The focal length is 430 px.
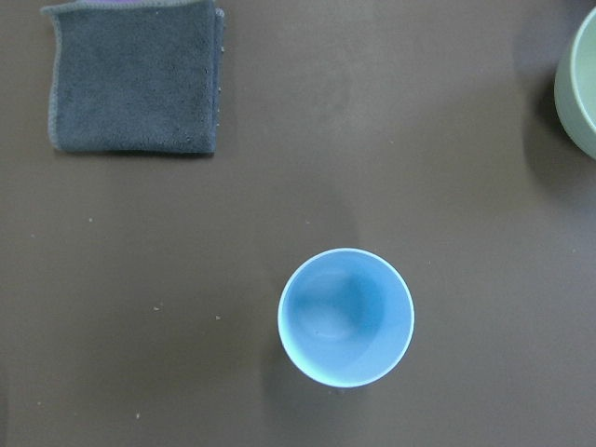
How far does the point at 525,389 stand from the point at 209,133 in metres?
0.306

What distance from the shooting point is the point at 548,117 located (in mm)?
346

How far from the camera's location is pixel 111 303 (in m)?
0.322

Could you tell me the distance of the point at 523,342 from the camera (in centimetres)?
32.6

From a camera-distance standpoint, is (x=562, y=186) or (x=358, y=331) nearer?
(x=358, y=331)

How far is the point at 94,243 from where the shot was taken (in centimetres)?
32.6

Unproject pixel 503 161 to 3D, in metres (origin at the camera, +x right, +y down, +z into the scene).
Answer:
(0.162, -0.048, 0.341)

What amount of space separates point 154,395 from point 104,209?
14.3cm

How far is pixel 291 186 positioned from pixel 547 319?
221mm

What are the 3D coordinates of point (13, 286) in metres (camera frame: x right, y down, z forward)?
(-0.214, 0.048, 0.321)

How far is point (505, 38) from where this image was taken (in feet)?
1.155

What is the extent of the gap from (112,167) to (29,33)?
13.0 centimetres

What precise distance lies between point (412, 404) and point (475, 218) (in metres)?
0.149

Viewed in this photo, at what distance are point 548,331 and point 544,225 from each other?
8.1cm

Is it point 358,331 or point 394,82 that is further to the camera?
point 394,82

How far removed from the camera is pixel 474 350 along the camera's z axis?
0.324 meters

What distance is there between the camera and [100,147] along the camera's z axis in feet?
1.063

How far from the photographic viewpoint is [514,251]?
0.333 metres

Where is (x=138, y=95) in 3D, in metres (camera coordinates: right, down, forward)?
(-0.123, -0.097, 0.328)

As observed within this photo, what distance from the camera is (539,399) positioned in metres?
0.322
